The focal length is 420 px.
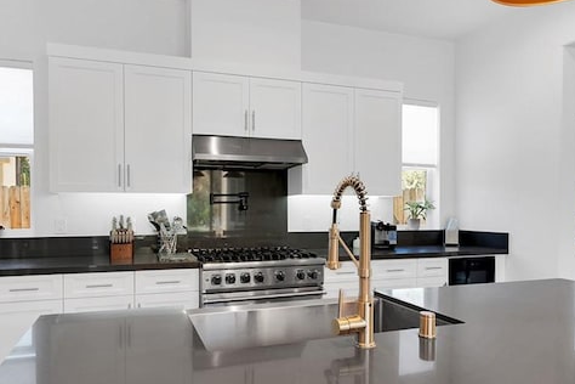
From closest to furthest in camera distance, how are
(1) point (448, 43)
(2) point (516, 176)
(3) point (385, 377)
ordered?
(3) point (385, 377)
(2) point (516, 176)
(1) point (448, 43)

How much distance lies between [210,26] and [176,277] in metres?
2.05

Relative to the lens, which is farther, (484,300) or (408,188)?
(408,188)

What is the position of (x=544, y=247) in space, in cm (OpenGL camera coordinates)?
(217, -48, -377)

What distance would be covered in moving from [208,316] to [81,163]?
204cm

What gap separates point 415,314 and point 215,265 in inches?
63.1

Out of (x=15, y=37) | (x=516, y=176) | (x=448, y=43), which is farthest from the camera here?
(x=448, y=43)

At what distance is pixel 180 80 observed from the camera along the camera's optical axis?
3.28 metres

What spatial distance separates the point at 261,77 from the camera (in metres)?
3.52

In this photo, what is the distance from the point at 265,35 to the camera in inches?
145

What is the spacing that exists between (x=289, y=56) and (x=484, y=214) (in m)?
2.49

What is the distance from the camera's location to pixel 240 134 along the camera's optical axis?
345 cm

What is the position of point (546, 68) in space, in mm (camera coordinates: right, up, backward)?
(2162, 1025, -3818)

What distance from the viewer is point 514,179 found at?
407 cm

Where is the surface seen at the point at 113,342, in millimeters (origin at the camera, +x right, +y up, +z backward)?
(-486, -417, -1115)

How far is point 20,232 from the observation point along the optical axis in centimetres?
317

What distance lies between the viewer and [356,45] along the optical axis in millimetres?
4416

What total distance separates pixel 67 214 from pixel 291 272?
185 cm

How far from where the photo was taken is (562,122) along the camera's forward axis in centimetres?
368

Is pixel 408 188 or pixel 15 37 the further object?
pixel 408 188

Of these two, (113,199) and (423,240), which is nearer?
(113,199)

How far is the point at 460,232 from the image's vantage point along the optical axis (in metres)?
4.69

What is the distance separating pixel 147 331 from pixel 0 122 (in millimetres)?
2819
